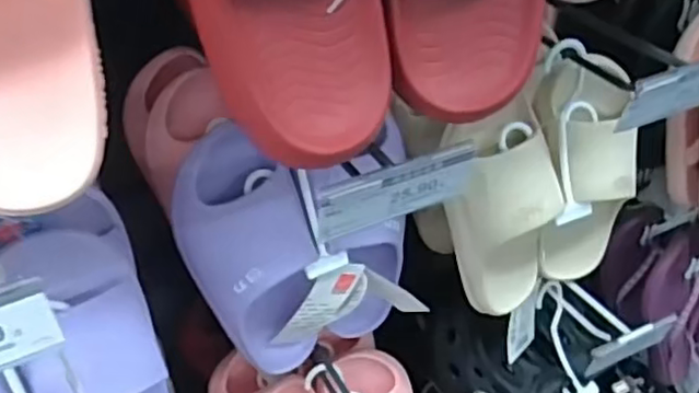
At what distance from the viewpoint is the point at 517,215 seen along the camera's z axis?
24.90 inches

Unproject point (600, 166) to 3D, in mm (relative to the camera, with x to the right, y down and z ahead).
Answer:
(226, -27, 646)

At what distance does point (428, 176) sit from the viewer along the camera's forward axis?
421mm

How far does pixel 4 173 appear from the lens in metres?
0.330

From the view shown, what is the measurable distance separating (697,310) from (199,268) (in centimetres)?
73.4

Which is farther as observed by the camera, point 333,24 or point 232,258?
point 232,258

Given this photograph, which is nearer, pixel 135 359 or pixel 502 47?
pixel 502 47

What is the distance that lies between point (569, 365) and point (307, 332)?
35.4 cm

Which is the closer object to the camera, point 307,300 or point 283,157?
point 283,157

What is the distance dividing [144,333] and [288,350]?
202mm

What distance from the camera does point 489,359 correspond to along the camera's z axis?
0.848 m

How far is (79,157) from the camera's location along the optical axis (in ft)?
1.123

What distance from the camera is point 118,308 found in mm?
506

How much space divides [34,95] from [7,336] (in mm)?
119

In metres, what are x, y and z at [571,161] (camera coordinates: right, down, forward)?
(0.198, -0.031, 0.638)

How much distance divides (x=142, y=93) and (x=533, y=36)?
419 mm

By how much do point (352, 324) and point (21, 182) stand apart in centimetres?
45.1

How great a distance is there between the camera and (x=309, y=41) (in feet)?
1.150

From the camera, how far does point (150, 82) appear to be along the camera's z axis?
2.203 ft

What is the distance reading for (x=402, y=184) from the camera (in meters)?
0.415

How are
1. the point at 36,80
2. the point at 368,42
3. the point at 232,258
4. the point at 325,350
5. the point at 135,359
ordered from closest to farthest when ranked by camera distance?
the point at 36,80 < the point at 368,42 < the point at 135,359 < the point at 232,258 < the point at 325,350

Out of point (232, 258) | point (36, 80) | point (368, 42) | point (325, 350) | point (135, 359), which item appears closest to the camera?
point (36, 80)

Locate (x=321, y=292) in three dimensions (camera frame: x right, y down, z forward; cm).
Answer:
(-2.6, 8.7, 64.0)
